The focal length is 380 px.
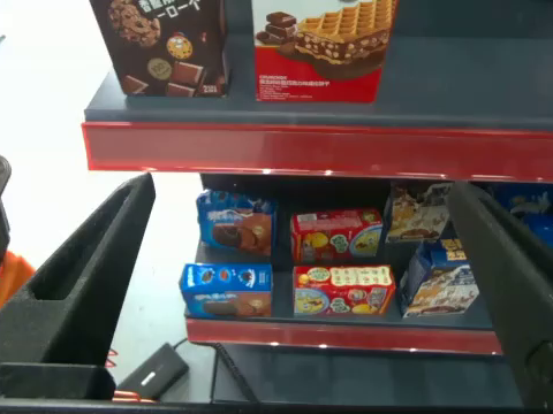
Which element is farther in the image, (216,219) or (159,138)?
(216,219)

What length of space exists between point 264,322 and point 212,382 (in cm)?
33.2

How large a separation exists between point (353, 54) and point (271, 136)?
7.9 centimetres

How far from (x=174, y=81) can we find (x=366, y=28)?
5.47 inches

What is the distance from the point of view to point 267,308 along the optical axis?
0.544 metres

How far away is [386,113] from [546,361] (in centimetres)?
23.1

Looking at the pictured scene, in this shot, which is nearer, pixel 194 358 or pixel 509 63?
pixel 509 63

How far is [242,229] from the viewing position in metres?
0.544

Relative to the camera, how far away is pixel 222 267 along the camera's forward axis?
0.537 metres

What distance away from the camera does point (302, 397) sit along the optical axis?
0.767 meters

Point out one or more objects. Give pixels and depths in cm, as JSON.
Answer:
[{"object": "cookie box", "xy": [161, 41], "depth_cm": 25.4}]

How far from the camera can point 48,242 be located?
1117 mm

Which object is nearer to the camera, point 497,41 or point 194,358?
point 497,41

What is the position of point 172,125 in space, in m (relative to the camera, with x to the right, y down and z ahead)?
(-0.075, -0.059, 0.272)

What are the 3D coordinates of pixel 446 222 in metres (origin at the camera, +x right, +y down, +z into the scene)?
(0.275, 0.025, 0.613)

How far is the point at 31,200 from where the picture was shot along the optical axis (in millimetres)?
1209

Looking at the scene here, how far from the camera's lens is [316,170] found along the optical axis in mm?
288

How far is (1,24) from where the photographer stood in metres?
1.821
